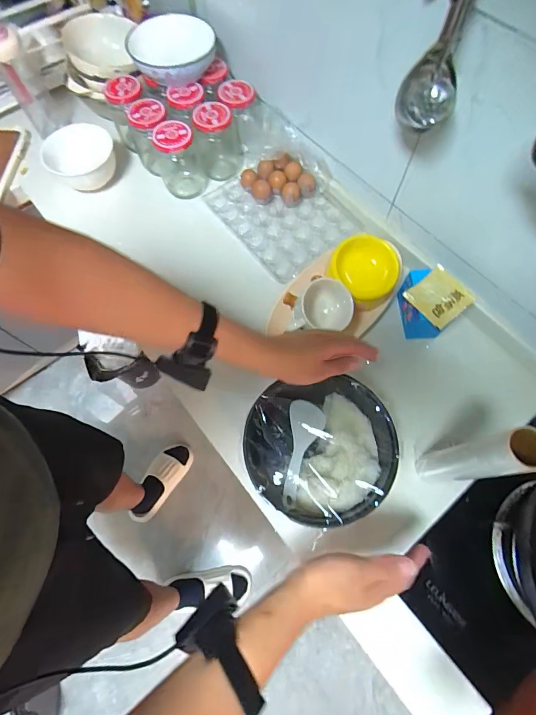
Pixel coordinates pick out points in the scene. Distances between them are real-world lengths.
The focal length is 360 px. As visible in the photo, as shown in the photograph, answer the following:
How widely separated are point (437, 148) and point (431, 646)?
76.1 cm

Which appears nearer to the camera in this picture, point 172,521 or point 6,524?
point 6,524

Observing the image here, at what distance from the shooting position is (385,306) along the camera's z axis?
69.3 cm

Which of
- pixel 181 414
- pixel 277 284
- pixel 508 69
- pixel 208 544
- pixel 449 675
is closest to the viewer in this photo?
pixel 508 69

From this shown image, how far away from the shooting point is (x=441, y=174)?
0.60m

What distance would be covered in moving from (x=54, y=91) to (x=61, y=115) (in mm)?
54

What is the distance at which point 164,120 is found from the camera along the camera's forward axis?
0.74 meters

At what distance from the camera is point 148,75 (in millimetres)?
758

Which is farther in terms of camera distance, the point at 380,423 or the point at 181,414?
the point at 181,414

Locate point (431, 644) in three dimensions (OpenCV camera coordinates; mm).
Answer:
(238, 419, 521)

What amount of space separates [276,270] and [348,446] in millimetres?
389

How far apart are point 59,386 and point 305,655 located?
4.301ft

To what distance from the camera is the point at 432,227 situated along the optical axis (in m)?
0.68

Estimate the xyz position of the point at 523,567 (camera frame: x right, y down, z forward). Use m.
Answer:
(0.335, 0.276, 0.468)

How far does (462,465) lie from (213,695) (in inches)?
14.89

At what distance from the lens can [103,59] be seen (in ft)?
2.87

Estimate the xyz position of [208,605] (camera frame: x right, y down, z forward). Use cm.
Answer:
(-6.6, 27.5, 39.6)

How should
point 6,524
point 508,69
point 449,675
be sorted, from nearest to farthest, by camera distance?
point 6,524, point 508,69, point 449,675

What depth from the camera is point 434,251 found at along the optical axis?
2.321 feet

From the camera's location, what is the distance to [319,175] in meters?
0.79

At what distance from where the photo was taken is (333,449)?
0.57 meters

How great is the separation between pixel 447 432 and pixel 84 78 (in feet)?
3.52
